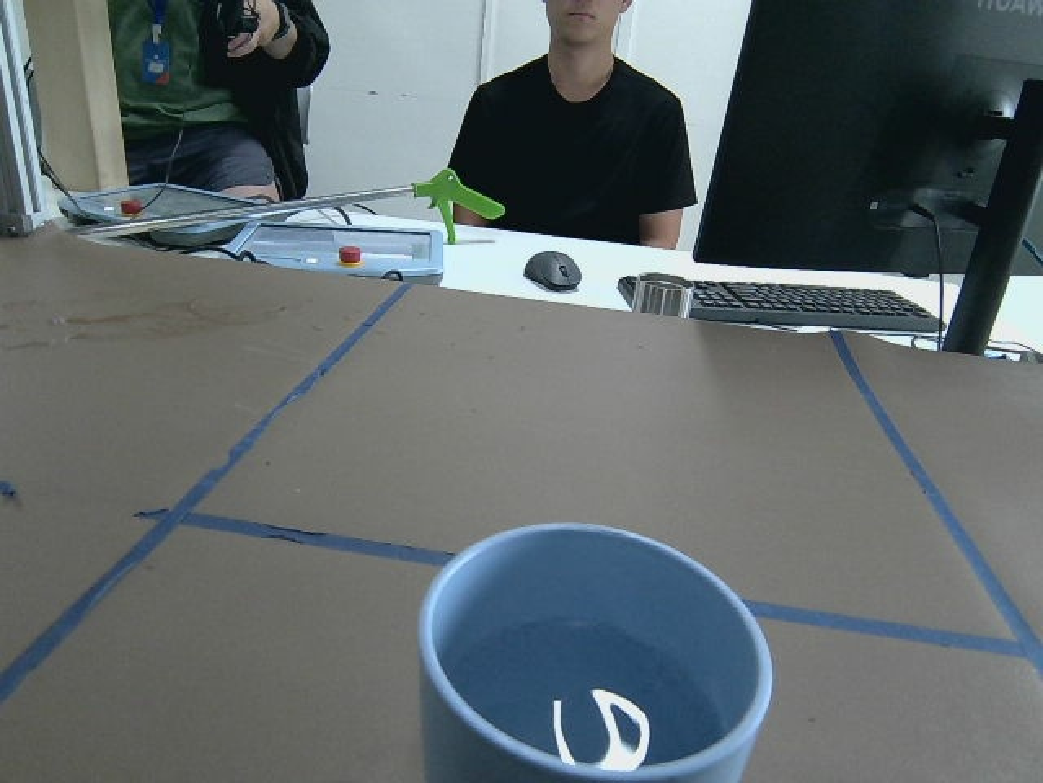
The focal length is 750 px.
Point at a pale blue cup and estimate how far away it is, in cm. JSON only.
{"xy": [589, 656], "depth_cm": 21.0}
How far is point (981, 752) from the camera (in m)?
0.277
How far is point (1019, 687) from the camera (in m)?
0.309
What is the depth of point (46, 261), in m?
0.688
